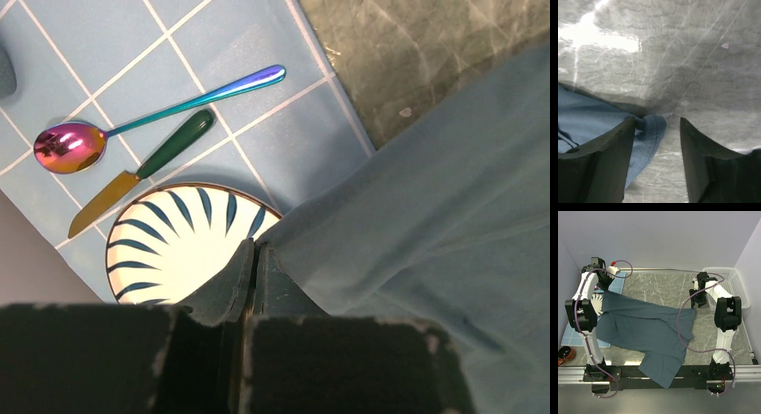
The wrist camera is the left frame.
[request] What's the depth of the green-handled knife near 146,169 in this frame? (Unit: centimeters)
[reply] 26.9 cm
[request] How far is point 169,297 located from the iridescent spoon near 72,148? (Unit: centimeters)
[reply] 15.7 cm
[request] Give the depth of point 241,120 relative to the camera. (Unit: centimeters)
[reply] 24.7 cm
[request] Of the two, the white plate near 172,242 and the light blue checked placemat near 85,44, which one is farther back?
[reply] the white plate
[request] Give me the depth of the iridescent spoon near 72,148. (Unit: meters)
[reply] 0.260 m
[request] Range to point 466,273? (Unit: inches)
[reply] 9.9 in
